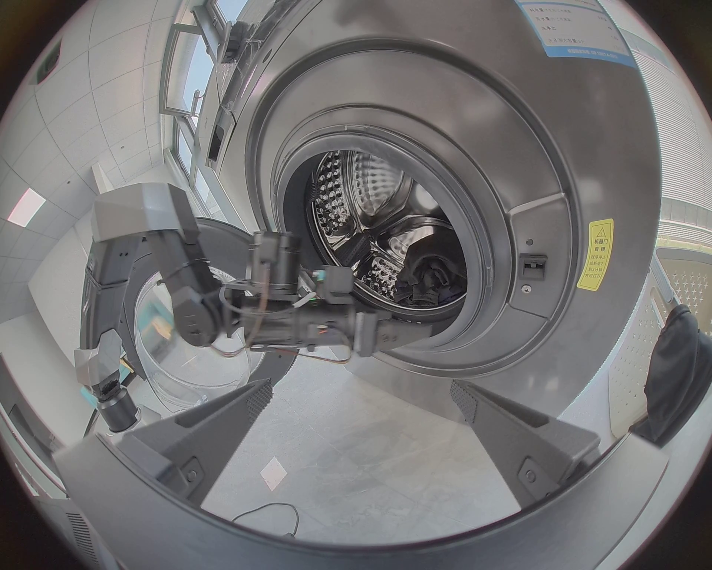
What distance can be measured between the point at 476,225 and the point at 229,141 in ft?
1.159

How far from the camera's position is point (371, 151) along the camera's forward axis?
13.6cm

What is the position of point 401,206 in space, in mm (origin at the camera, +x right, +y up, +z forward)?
(113, 198, 463)

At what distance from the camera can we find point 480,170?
4.11 inches

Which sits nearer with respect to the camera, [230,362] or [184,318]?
[184,318]

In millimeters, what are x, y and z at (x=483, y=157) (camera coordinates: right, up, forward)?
(83, 83, 97)

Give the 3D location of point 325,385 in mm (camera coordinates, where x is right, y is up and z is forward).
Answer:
(-116, -379, 666)

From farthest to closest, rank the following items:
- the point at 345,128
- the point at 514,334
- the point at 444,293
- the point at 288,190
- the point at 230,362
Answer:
1. the point at 230,362
2. the point at 444,293
3. the point at 288,190
4. the point at 514,334
5. the point at 345,128

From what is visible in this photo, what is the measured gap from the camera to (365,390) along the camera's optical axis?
0.587 m

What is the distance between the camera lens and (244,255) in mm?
325

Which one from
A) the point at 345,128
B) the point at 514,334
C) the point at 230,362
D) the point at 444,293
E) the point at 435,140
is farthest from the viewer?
the point at 230,362

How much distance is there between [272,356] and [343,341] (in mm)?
285

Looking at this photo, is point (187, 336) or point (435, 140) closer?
point (435, 140)

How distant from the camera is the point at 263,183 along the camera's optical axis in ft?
0.855

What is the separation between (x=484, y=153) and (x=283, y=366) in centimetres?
50.6

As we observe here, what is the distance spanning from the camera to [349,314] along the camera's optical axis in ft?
0.660

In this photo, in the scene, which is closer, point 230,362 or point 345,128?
point 345,128

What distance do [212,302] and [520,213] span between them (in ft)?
0.912

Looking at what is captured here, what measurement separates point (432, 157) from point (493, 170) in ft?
0.141

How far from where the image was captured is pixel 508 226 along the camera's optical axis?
0.114 meters

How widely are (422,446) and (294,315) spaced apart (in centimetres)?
47.7

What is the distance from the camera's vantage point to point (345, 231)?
585mm

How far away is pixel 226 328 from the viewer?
180 millimetres
